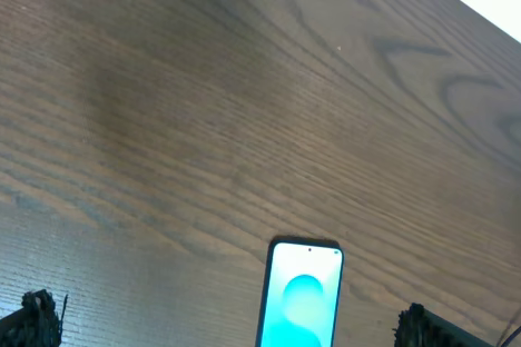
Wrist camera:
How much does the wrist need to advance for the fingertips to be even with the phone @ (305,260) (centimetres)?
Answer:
19.6 cm
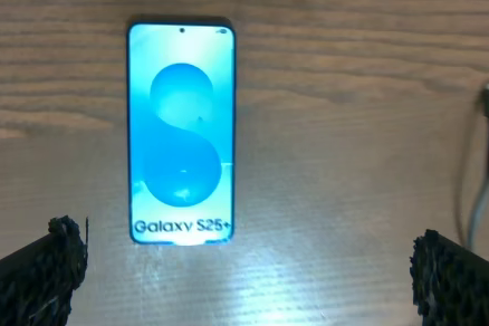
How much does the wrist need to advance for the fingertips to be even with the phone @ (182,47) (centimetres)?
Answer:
17.7 cm
